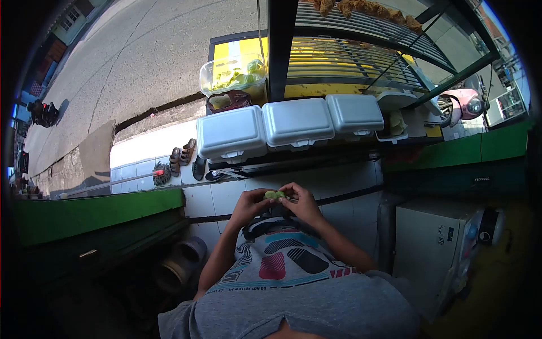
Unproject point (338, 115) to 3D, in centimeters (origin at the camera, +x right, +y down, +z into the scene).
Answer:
(17.7, -14.3, 44.4)

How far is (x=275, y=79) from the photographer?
0.38 m

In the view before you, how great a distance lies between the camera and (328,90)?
554 mm

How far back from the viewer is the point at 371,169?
1.40m

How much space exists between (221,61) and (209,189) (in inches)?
39.98

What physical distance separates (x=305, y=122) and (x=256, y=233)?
1.109 feet

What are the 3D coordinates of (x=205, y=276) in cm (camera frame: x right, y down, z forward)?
(-17.9, 28.3, 35.7)

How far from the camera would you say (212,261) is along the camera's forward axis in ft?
1.24

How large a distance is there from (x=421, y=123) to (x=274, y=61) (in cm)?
73.6

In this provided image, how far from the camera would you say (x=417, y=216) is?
0.93m

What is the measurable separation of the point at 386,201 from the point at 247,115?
1.51 m

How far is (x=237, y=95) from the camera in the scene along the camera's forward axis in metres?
0.49

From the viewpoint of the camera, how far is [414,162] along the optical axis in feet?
2.55

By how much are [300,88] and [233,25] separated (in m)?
1.84

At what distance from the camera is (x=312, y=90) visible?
55.3 cm

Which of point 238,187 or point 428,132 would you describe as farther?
point 238,187

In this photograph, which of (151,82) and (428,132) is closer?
(428,132)

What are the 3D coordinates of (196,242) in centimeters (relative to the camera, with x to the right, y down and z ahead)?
(-62.2, 59.9, 118.5)

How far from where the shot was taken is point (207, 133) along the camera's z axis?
1.393 ft

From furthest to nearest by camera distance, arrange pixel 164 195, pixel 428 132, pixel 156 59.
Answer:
pixel 156 59, pixel 164 195, pixel 428 132

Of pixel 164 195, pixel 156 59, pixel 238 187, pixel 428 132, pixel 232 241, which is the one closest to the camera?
pixel 232 241

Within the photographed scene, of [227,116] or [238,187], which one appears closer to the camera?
[227,116]

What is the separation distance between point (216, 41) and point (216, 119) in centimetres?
48.5
